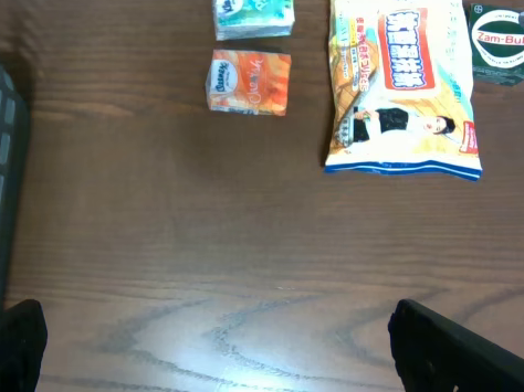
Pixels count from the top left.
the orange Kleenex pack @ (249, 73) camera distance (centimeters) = 32.5
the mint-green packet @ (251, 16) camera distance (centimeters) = 32.9
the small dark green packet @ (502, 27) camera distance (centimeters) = 32.2
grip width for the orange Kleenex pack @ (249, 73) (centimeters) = 7.3
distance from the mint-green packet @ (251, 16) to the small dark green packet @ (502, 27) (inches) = 9.0
